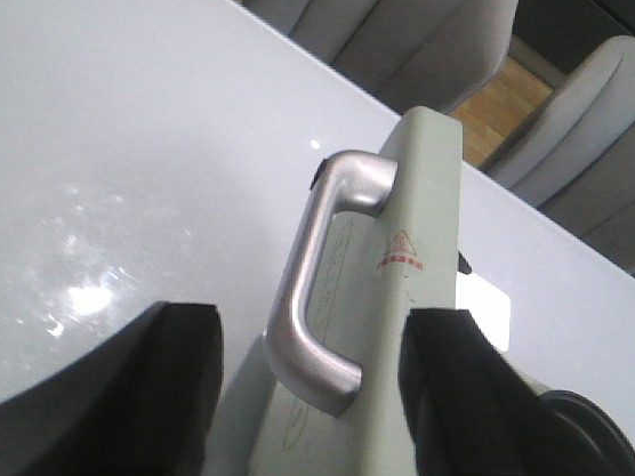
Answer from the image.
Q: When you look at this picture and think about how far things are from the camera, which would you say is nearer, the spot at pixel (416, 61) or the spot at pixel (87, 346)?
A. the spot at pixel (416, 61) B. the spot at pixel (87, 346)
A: B. the spot at pixel (87, 346)
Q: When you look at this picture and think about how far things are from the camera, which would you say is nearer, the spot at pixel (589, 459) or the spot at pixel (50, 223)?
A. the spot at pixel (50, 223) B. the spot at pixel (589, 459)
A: B. the spot at pixel (589, 459)
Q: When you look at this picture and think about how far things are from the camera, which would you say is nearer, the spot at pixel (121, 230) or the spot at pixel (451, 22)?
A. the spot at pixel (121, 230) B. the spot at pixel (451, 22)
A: A. the spot at pixel (121, 230)
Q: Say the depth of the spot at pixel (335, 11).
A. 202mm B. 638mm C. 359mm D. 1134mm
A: D. 1134mm
